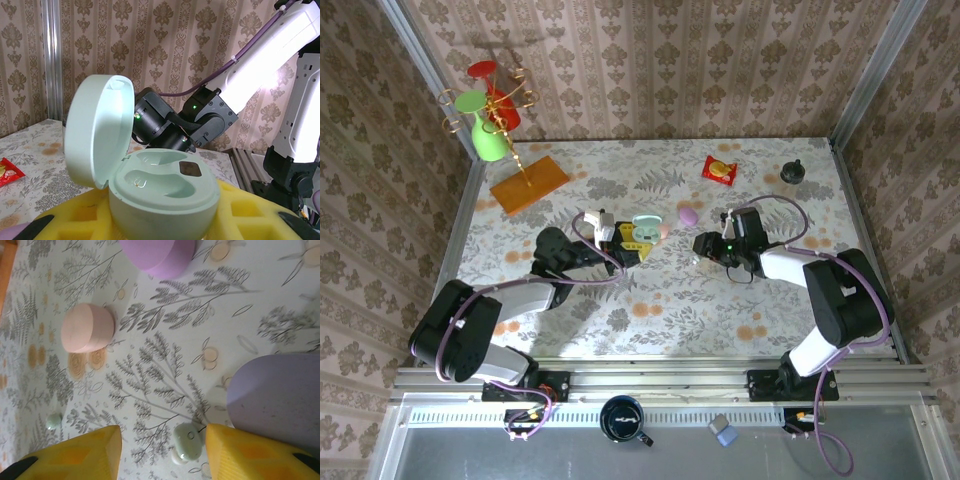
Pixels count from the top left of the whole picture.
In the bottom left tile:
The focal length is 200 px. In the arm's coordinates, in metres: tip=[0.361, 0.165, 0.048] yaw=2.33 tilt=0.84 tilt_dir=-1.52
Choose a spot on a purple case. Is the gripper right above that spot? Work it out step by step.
Purple case: at (157, 255)
Going straight down, the gripper lands at: (200, 420)
Offset right in the image ≈ -0.007 m
Offset up in the image ≈ 0.095 m
Image right, in the arm's axes = (cos(yaw), sin(yaw)) = (cos(2.33), sin(2.33)) = (-0.688, 0.725)
Image up, in the arm's axes = (-sin(yaw), cos(yaw)) = (-0.725, -0.688)
Move = offset right × image right + offset up × image up = -0.007 × (-0.688, 0.725) + 0.095 × (-0.725, -0.688) = (-0.064, -0.070) m
Goal = tip + move = (0.361, 0.165) + (-0.064, -0.070) = (0.297, 0.095) m
Distance to move = √((-0.064)² + (-0.070)²) = 0.095 m
Lined up (within 0.02 m)? 0.095 ≥ 0.02, so no
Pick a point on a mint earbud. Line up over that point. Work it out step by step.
Mint earbud: at (187, 441)
Going straight down, the gripper lands at: (200, 420)
Offset right in the image ≈ -0.002 m
Offset up in the image ≈ -0.011 m
Image right, in the arm's axes = (cos(yaw), sin(yaw)) = (cos(2.33), sin(2.33)) = (-0.688, 0.725)
Image up, in the arm's axes = (-sin(yaw), cos(yaw)) = (-0.725, -0.688)
Move = offset right × image right + offset up × image up = -0.002 × (-0.688, 0.725) + (-0.011) × (-0.725, -0.688) = (0.009, 0.006) m
Goal = tip + move = (0.361, 0.165) + (0.009, 0.006) = (0.370, 0.171) m
Distance to move = √(0.009² + 0.006²) = 0.011 m
Lined up to begin with (within 0.02 m)? 0.011 < 0.02, so yes
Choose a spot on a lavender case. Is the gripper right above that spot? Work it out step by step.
Lavender case: at (280, 394)
Going straight down, the gripper lands at: (200, 420)
Offset right in the image ≈ 0.048 m
Offset up in the image ≈ 0.020 m
Image right, in the arm's axes = (cos(yaw), sin(yaw)) = (cos(2.33), sin(2.33)) = (-0.688, 0.725)
Image up, in the arm's axes = (-sin(yaw), cos(yaw)) = (-0.725, -0.688)
Move = offset right × image right + offset up × image up = 0.048 × (-0.688, 0.725) + 0.020 × (-0.725, -0.688) = (-0.048, 0.021) m
Goal = tip + move = (0.361, 0.165) + (-0.048, 0.021) = (0.313, 0.186) m
Distance to move = √((-0.048)² + 0.021²) = 0.052 m
Lined up (within 0.02 m)? 0.052 ≥ 0.02, so no
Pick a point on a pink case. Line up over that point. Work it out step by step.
Pink case: at (88, 327)
Going straight down, the gripper lands at: (200, 420)
Offset right in the image ≈ -0.083 m
Offset up in the image ≈ 0.066 m
Image right, in the arm's axes = (cos(yaw), sin(yaw)) = (cos(2.33), sin(2.33)) = (-0.688, 0.725)
Image up, in the arm's axes = (-sin(yaw), cos(yaw)) = (-0.725, -0.688)
Move = offset right × image right + offset up × image up = -0.083 × (-0.688, 0.725) + 0.066 × (-0.725, -0.688) = (0.009, -0.106) m
Goal = tip + move = (0.361, 0.165) + (0.009, -0.106) = (0.370, 0.059) m
Distance to move = √(0.009² + (-0.106)²) = 0.106 m
Lined up to begin with (within 0.02 m)? 0.106 ≥ 0.02, so no
